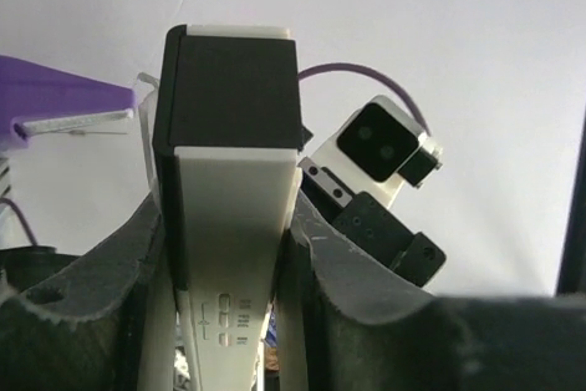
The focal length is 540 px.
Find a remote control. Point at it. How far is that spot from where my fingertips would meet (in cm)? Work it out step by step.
Where the fingertips would meet: at (226, 189), depth ≈ 14.9 cm
Remote control: at (227, 186), depth ≈ 8.7 cm
Forward = object depth − fingertip depth = 8.7 − 14.9 = -6.2 cm
Right of the fingertips ≈ 0.1 cm
Down from the fingertips ≈ -0.9 cm
Distance = √(forward² + right² + down²) = √((-6.2)² + 0.1² + (-0.9)²) = 6.3 cm
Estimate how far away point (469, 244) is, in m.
0.924
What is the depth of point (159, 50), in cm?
78.6
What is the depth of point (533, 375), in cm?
3.1
